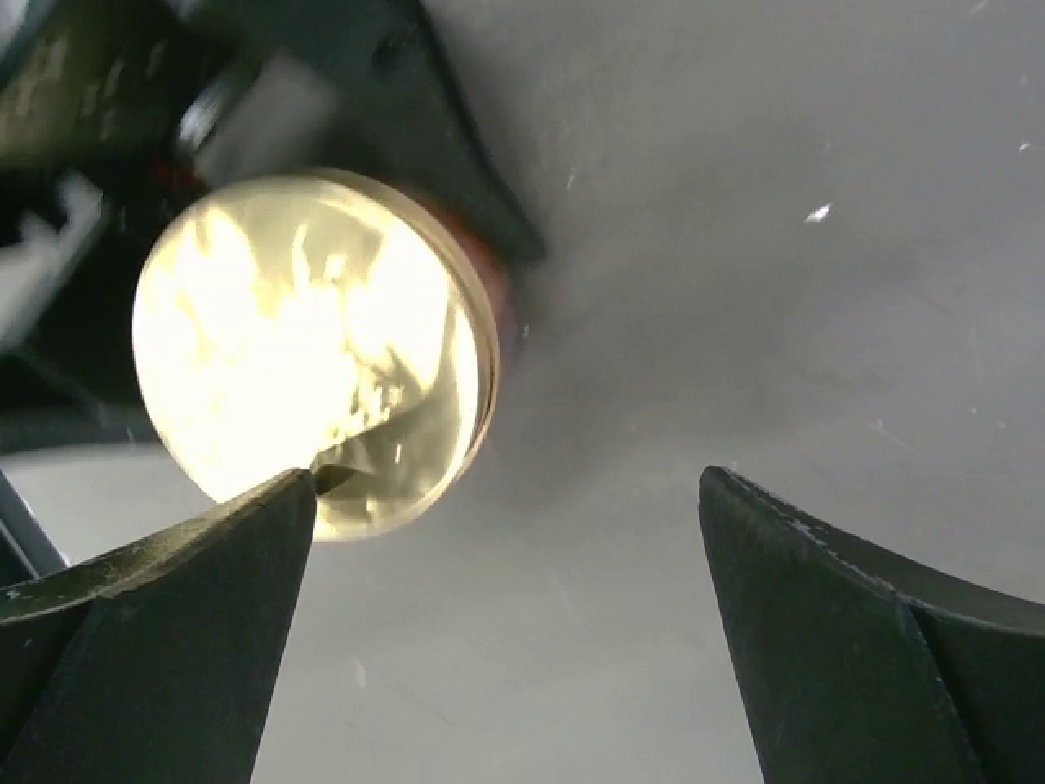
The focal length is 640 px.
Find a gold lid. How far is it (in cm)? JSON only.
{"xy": [317, 330], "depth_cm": 13.6}
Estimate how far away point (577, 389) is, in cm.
20.3
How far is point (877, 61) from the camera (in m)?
0.165
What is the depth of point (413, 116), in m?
0.129
